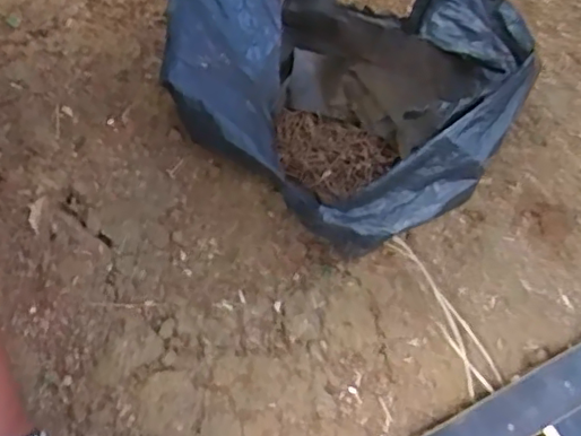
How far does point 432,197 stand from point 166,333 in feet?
0.642

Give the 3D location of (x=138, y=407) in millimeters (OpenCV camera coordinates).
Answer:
(-98, 121, 433)

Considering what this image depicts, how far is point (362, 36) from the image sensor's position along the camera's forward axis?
536 millimetres

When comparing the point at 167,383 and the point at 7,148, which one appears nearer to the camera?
the point at 167,383

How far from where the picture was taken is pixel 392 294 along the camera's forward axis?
49.3 cm

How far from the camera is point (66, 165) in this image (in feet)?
1.629

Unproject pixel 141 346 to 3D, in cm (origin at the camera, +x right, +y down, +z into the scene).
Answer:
(-10.0, 8.6, 45.0)

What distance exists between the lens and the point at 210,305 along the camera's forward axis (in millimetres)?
467

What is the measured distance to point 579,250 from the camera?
54.4cm

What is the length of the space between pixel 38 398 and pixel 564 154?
446mm

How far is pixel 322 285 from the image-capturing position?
48.9 cm

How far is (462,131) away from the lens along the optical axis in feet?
1.259

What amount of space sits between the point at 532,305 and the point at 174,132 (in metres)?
0.293

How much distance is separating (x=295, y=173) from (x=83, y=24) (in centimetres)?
22.1

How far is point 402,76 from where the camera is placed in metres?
0.528

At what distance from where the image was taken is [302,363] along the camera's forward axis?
0.461 metres

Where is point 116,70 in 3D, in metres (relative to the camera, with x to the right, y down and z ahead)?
(-0.140, -0.119, 0.531)

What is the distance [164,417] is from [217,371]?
1.79 inches

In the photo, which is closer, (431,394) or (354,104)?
(431,394)

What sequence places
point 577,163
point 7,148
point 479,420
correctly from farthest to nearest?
point 577,163 > point 7,148 > point 479,420

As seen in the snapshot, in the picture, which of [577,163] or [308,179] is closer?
[308,179]

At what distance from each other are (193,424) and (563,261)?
30.2 centimetres

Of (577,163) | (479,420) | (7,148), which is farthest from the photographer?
(577,163)
